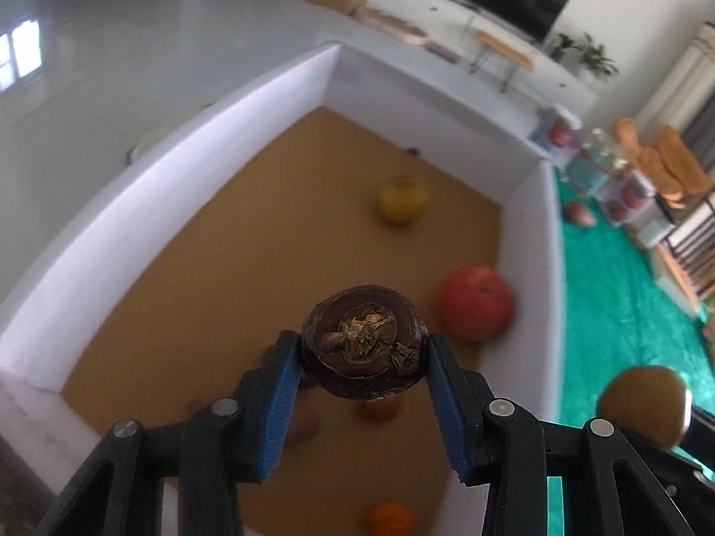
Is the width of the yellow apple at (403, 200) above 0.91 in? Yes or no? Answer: Yes
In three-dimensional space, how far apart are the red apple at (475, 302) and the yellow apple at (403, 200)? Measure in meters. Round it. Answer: ~0.12 m
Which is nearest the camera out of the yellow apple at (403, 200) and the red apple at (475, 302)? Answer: The red apple
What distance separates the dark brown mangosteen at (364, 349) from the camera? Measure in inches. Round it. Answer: ~4 in
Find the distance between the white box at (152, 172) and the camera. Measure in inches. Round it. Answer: ~8 in
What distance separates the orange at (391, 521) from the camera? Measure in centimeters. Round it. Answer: ~18 cm
